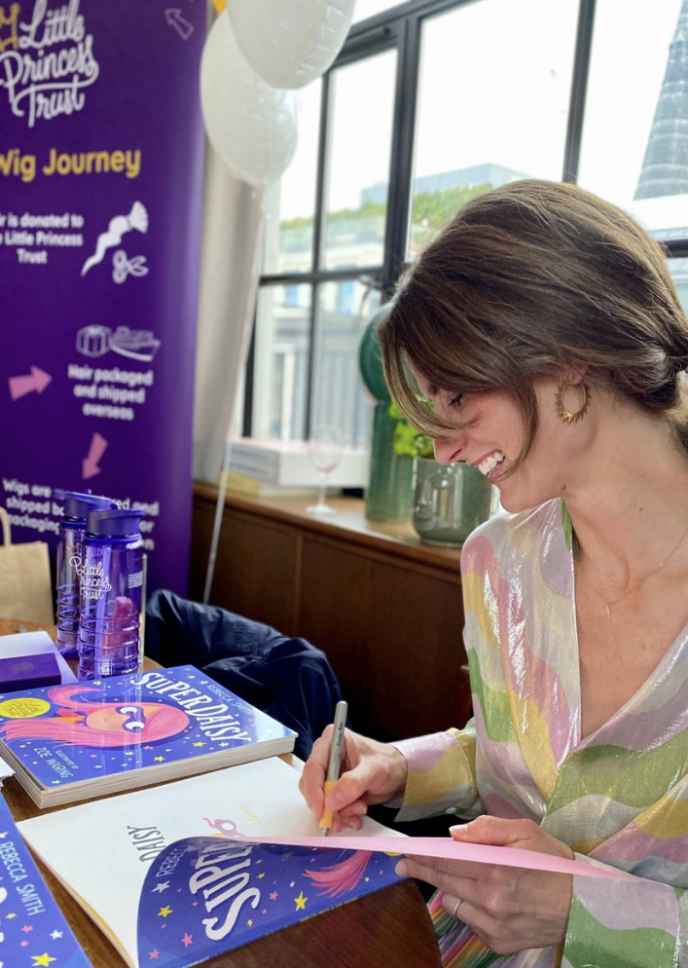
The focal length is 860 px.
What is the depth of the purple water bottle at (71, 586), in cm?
129.3
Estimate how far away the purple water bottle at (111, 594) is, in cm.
121.5
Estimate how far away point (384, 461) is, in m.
2.365
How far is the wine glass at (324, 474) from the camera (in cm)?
259.2
